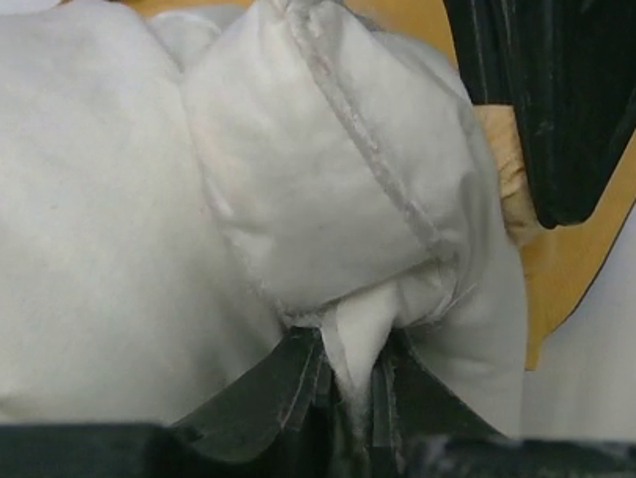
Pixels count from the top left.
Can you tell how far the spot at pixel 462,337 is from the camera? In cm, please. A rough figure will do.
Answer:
13 centimeters.
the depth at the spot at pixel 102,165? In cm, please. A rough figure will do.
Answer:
14 centimeters.
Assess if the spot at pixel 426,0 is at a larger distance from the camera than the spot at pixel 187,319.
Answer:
Yes.
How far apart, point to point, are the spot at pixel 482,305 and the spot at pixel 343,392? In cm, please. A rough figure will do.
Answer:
4 centimeters.
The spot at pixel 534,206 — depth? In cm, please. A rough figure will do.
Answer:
11 centimeters.
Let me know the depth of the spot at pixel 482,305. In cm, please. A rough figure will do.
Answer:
12 centimeters.
